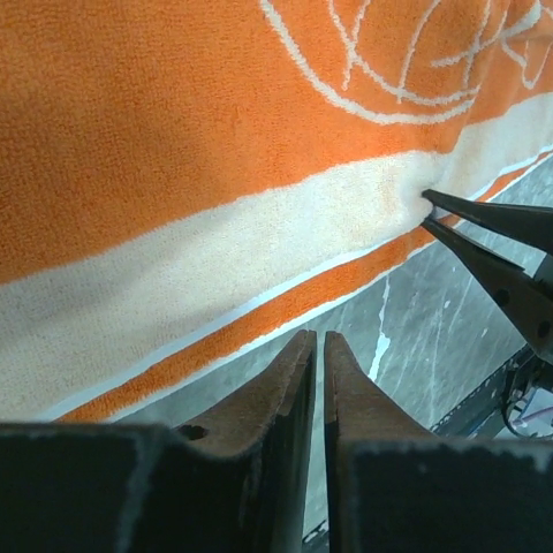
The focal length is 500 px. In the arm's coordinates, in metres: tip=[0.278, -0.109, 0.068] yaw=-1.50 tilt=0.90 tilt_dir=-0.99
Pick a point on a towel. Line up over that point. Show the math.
Towel: pixel (145, 166)
Spot straight below the gripper: (210, 277)
Error right in the image ≈ -0.019 m
Error up in the image ≈ 0.045 m
Image right, in the arm's axes = (cos(yaw), sin(yaw)) = (cos(-1.50), sin(-1.50)) = (0.071, -0.997)
Image up, in the arm's axes = (-sin(yaw), cos(yaw)) = (0.997, 0.071)
Move = error right * image right + error up * image up = -0.019 * (0.071, -0.997) + 0.045 * (0.997, 0.071) = (0.044, 0.022) m
Target = tip + move = (0.278, -0.109) + (0.044, 0.022) = (0.322, -0.087) m
Distance to move = sqrt(0.044^2 + 0.022^2) = 0.049 m
Lined up to begin with (within 0.02 m)? 0.049 >= 0.02, so no
